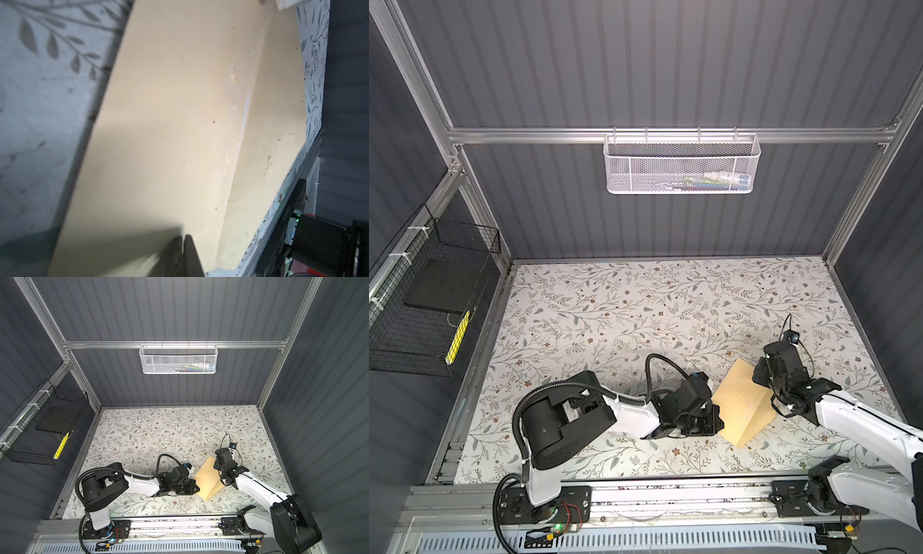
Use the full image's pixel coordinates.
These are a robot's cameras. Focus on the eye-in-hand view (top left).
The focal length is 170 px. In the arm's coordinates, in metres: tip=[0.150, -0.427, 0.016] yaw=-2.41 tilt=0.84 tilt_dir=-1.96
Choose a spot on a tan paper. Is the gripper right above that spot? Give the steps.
Tan paper: pixel (175, 125)
Where the gripper would land: (180, 246)
Offset right in the image ≈ -0.008 m
Offset up in the image ≈ 0.060 m
Image right, in the arm's axes = (cos(yaw), sin(yaw)) = (cos(-2.41), sin(-2.41)) = (-0.744, -0.668)
Image up, in the arm's axes = (-sin(yaw), cos(yaw)) = (0.668, -0.744)
Move = offset right · image right + offset up · image up = -0.008 · (-0.744, -0.668) + 0.060 · (0.668, -0.744) = (0.046, -0.039) m
Goal = tip + move = (0.150, -0.427) + (0.046, -0.039) = (0.196, -0.466) m
Length of the move = √(0.046² + (-0.039)²) = 0.060 m
Lined up (within 0.02 m)? 0.060 ≥ 0.02, so no
